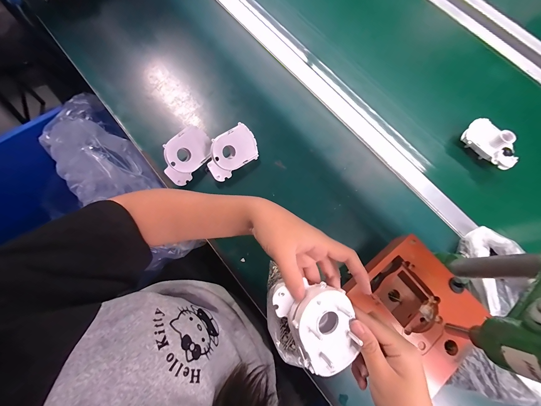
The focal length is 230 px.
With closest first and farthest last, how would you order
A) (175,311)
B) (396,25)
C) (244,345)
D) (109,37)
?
(175,311)
(244,345)
(109,37)
(396,25)

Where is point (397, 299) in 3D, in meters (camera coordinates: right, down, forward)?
(0.187, 0.143, 0.346)

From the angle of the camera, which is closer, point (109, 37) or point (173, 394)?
point (173, 394)

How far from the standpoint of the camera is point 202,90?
0.481 metres

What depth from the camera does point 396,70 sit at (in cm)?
96.3

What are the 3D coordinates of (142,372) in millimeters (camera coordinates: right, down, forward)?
(-114, 151, 208)

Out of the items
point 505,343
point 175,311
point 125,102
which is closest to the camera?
point 505,343

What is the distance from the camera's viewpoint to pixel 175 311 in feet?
0.878

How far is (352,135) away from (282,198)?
188mm

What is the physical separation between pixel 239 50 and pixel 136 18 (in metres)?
0.338

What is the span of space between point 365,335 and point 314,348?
0.177 ft

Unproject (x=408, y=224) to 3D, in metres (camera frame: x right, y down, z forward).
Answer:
(0.242, 0.038, 0.411)

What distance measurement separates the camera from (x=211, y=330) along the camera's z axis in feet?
0.955

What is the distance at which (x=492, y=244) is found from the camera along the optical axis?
1.233 ft

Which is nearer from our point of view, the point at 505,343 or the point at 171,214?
the point at 505,343

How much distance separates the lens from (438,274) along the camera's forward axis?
32.7cm

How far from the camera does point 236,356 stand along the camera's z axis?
310 mm

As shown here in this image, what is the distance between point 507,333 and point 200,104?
0.538 m

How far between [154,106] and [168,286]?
1.154ft

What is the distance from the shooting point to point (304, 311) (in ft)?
0.748

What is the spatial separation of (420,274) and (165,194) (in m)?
0.366

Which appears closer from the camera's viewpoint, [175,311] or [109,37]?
[175,311]

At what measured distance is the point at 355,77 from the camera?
1040mm
